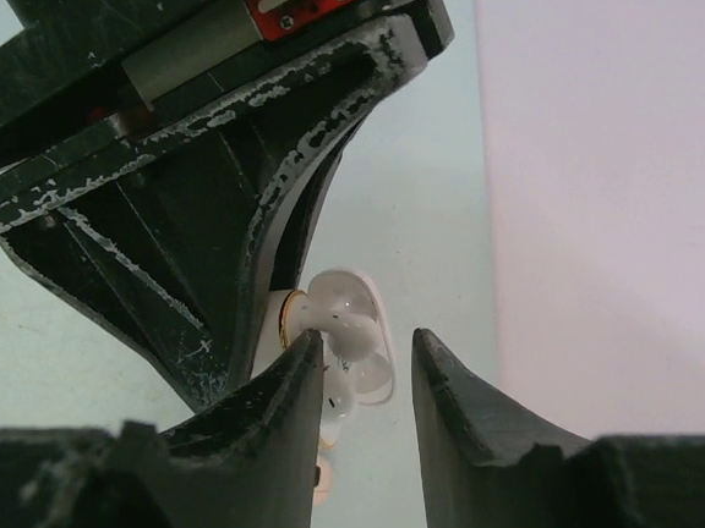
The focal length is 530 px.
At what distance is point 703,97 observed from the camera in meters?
0.57

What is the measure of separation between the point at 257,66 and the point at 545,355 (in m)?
0.71

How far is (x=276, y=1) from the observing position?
0.08 metres

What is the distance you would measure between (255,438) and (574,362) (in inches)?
27.51

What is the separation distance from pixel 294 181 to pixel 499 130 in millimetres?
705

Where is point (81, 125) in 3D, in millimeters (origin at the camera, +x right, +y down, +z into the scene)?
(-56, -29, 111)

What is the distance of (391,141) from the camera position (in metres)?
0.61

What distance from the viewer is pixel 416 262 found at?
0.64 meters

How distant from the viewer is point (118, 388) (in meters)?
0.38

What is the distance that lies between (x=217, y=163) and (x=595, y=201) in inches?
25.55

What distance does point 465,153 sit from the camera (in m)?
0.72

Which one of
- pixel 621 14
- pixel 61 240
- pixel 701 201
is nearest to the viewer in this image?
pixel 61 240

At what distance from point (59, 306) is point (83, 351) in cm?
3.5

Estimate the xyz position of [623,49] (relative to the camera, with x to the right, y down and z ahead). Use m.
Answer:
(0.325, -0.258, 0.623)

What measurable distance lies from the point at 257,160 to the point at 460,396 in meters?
0.06

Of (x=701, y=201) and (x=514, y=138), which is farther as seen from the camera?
(x=514, y=138)

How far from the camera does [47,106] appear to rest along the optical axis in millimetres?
97

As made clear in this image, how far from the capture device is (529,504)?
0.146ft

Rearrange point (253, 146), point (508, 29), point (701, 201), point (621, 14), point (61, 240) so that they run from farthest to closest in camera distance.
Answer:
point (508, 29), point (621, 14), point (701, 201), point (61, 240), point (253, 146)

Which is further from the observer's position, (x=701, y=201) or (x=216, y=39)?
(x=701, y=201)

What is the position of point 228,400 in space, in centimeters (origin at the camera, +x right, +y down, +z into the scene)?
(-2.2, 2.4, 9.3)

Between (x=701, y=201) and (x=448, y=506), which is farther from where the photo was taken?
(x=701, y=201)

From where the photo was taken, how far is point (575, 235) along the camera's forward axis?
68.0 cm
